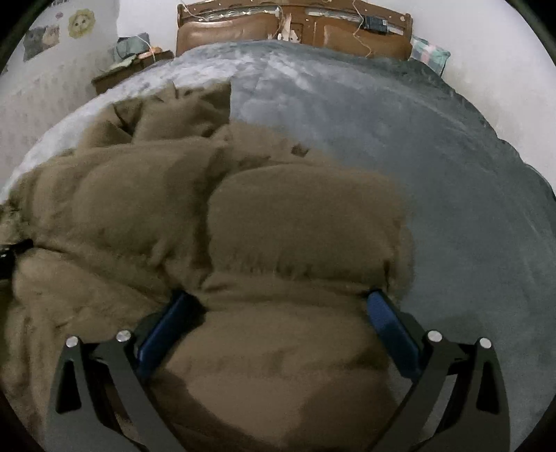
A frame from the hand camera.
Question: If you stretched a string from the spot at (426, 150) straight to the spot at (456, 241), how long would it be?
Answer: Estimated: 215 mm.

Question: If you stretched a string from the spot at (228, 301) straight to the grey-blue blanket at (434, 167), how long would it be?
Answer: Estimated: 344 mm.

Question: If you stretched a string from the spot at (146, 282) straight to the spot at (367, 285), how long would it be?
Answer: Estimated: 118 mm.

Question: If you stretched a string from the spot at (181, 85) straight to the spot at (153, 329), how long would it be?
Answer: Estimated: 747 mm.

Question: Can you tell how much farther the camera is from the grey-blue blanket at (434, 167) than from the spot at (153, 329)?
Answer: Around 191 mm, I think.

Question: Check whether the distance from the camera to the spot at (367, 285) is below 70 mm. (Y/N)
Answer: N

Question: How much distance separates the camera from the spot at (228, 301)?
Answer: Looks like 98 mm.

